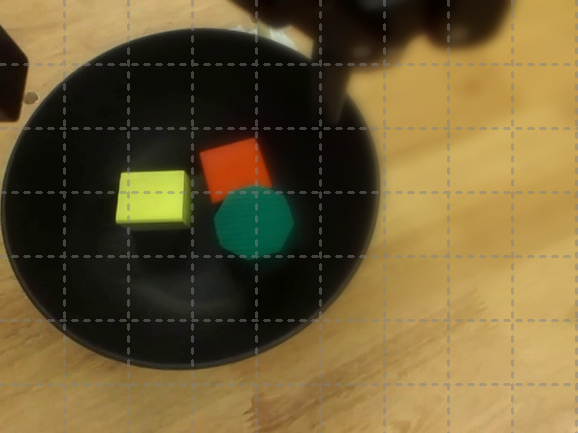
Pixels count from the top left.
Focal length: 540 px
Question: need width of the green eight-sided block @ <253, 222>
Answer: 3.8 cm

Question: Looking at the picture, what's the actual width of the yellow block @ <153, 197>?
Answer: 3.8 cm

